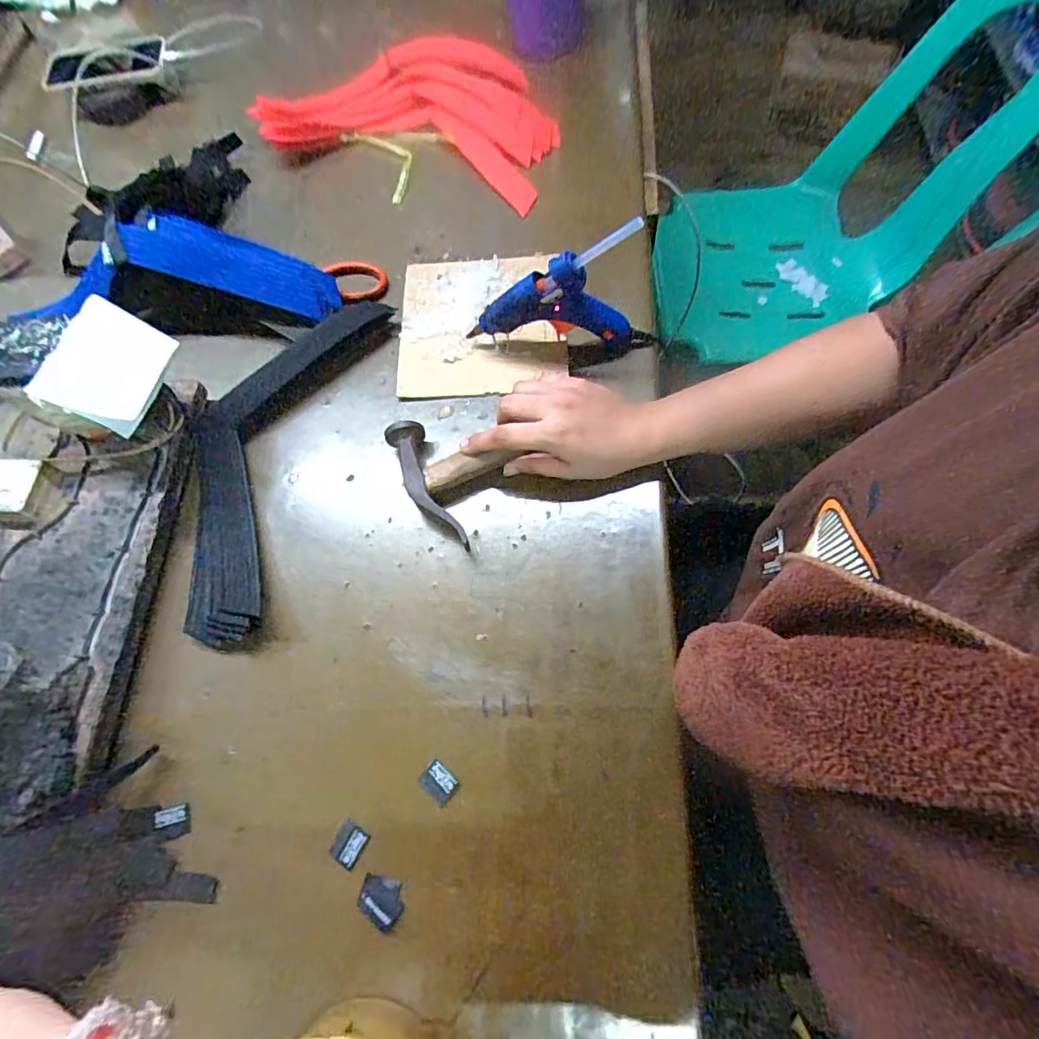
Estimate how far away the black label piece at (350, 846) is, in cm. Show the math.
Edges: (360, 825), (339, 865)
Real size ≈ 3.1 cm
Size in the image = √((360 − 339)² + (865 − 825)²) = 45 px
Focal length ≈ 510 px
Depth = focal length × real size / size in the image = 510 × 3.1 / 45 = 35.1 cm
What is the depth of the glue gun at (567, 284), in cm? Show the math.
Edges: (467, 338), (644, 221)
Real size ≈ 17.8 cm
Size in the image = √((644 − 467)² + (338 − 221)²) = 212 px
Depth = focal length × real size / size in the image = 510 × 17.8 / 212 = 42.8 cm
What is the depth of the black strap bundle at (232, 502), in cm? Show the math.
Edges: (365, 301), (216, 650)
Real size ≈ 33.1 cm
Size in the image = √((365 − 216)² + (650 − 301)²) = 379 px
Depth = focal length × real size / size in the image = 510 × 33.1 / 379 = 44.5 cm
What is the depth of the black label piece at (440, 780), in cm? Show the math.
Edges: (426, 768), (453, 796)
Real size ≈ 2.7 cm
Size in the image = √((453 − 426)² + (796 − 768)²) = 39 px
Depth = focal length × real size / size in the image = 510 × 2.7 / 39 = 35.3 cm
